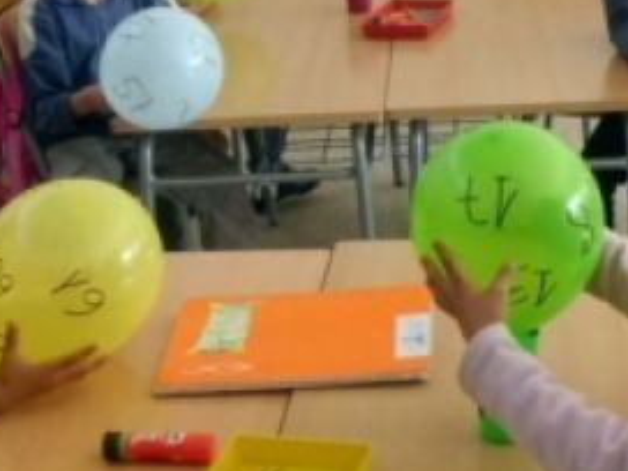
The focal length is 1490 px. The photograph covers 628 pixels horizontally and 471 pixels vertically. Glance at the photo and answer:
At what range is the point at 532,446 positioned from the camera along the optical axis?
133 centimetres

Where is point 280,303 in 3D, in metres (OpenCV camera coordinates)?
(-0.04, 0.09, 1.88)

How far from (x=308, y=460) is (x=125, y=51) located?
47.0 inches

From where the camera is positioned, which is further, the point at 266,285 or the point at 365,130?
the point at 365,130

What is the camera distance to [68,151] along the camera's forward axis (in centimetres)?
308

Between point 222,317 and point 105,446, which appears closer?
point 105,446

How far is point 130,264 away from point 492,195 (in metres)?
0.46

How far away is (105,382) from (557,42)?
5.80ft

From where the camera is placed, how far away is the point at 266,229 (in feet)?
12.9

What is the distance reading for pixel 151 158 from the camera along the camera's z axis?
3037 mm

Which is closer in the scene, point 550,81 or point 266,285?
point 266,285

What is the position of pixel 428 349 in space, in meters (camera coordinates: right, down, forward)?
(0.13, 0.13, 1.72)

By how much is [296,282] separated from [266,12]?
177cm

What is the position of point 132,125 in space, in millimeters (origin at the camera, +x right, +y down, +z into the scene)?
(-343, -207, 2824)

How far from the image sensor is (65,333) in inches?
65.7

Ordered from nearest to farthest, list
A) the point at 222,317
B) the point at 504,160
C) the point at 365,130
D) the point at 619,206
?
the point at 504,160
the point at 222,317
the point at 365,130
the point at 619,206

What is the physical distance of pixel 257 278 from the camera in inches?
79.0

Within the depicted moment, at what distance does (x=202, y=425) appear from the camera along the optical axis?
5.33 ft

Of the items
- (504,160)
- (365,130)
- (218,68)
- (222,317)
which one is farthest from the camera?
(365,130)

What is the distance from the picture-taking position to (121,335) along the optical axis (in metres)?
1.73

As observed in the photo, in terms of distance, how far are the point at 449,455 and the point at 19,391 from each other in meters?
0.49

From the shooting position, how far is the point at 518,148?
1.48m

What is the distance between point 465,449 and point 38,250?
0.52 m
